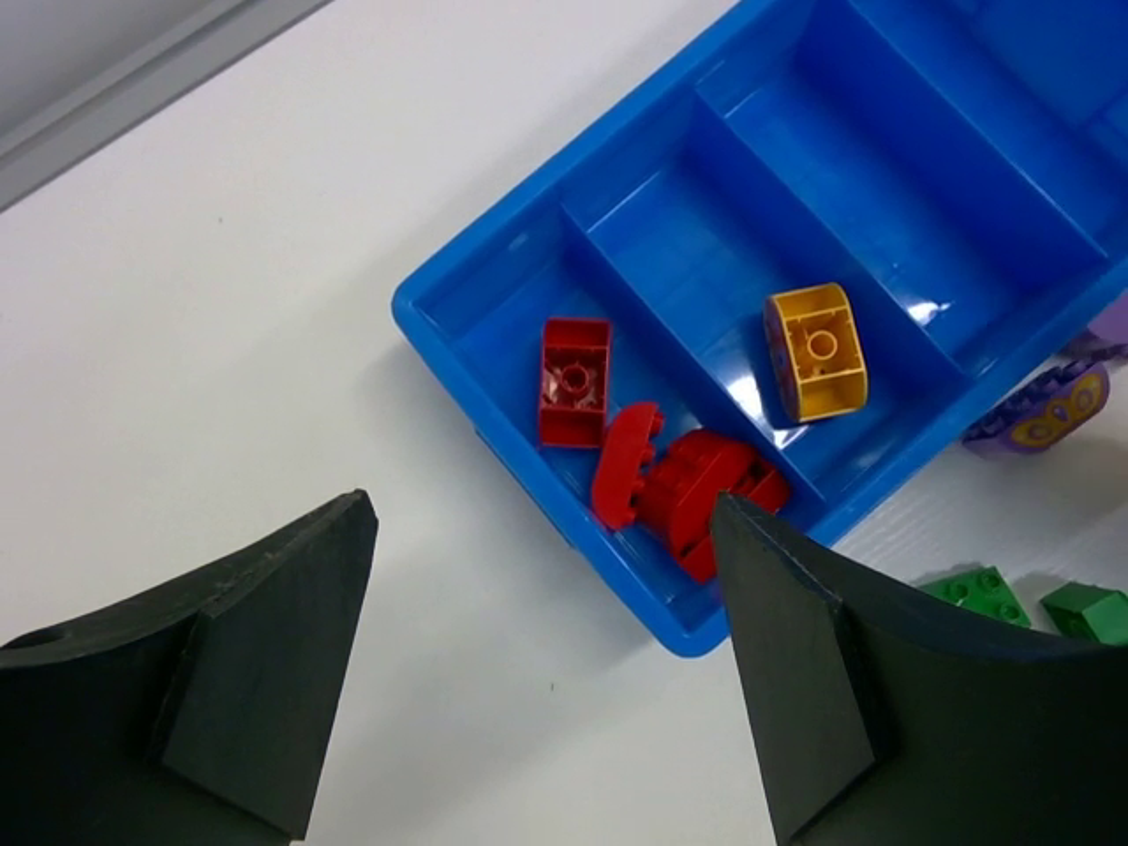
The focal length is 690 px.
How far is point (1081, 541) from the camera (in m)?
0.343
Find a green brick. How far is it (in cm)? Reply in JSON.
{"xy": [980, 591], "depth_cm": 33.2}
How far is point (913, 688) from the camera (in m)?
0.064
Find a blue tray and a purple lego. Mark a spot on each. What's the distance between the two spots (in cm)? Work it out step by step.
Blue tray: at (922, 154), depth ≈ 34.1 cm
Purple lego: at (1067, 395), depth ≈ 32.3 cm
Difference across the image ≈ 13.5 cm
Depth difference = 34.1 - 32.3 = 1.8 cm
Total distance = √(difference across the image² + depth difference²) = √(13.5² + 1.8²) = 13.6 cm
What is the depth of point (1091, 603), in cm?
31.6
